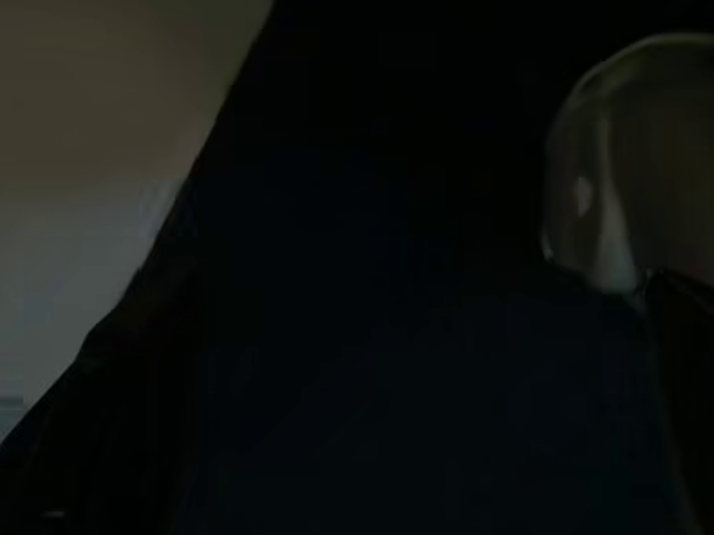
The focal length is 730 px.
<question>I want to know how far the point at (154, 295) is from the camera. Roughly is fine.</question>
<answer>about 10 centimetres</answer>
<question>Tell me how far into the scene the point at (9, 465) sits, measured from the camera. Roughly is fine.</question>
<answer>about 7 centimetres</answer>
<question>depth of the point at (657, 291)
Roughly is fine.</question>
<answer>about 13 centimetres</answer>
<question>Is the point at (42, 519) out past 5 centimetres from the camera?</question>
<answer>yes</answer>
<question>I'm wondering how far the point at (154, 295) is from the point at (657, 291). Roughly is fine.</question>
<answer>about 9 centimetres</answer>
